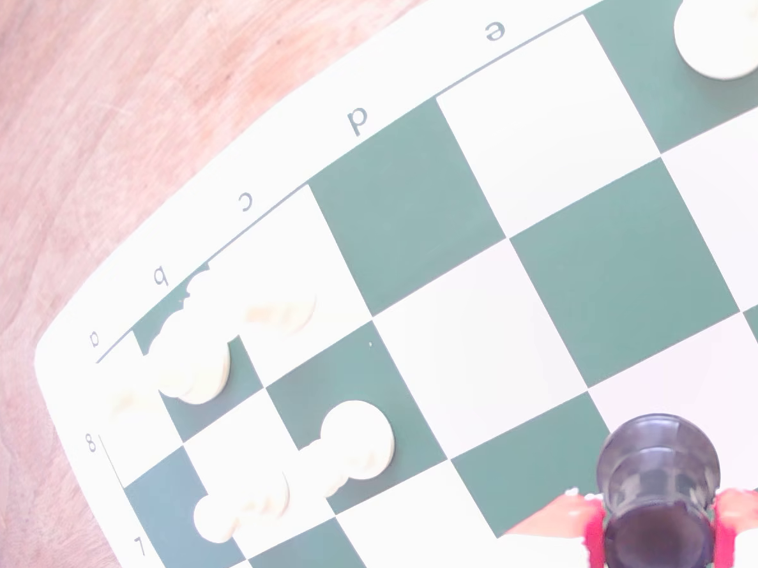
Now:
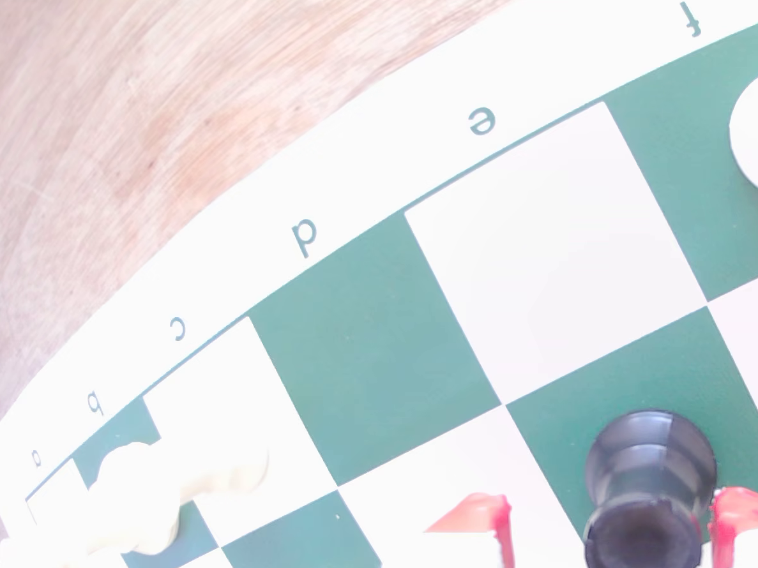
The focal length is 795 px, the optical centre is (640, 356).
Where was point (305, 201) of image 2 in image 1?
[359, 93]
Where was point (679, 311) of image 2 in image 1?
[639, 161]
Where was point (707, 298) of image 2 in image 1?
[660, 151]
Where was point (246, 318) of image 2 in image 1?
[306, 185]
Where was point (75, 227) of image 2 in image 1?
[153, 133]
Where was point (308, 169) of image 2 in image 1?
[362, 72]
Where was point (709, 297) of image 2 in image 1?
[662, 150]
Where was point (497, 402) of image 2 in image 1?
[502, 236]
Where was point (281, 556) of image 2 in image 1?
[319, 385]
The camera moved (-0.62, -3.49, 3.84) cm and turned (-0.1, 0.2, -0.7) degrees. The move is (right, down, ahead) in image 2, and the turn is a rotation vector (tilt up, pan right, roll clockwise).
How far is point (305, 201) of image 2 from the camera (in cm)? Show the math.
In image 1: (359, 93)
Lens distortion: too large to triangulate
Estimated depth ≈ 12.6 cm
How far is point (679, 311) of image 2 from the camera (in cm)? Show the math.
In image 1: (639, 161)
Lens distortion: small
Corrected for the turn = (639, 161) rotated by (0.1, -0.2, 0.7) degrees = (639, 160)
Shift in y = 160 − 311 = -151 px
Pixels from centre = 160 − 356 = -196 px
Depth = (focal length × move down − pixels from centre × move ahead) ÷ shift = (795 × (-3.49) − (-196) × 3.84) ÷ (-151) = (-2774.55 − (-752.64)) ÷ (-151) = -2021.91 ÷ (-151) = 13.4 cm
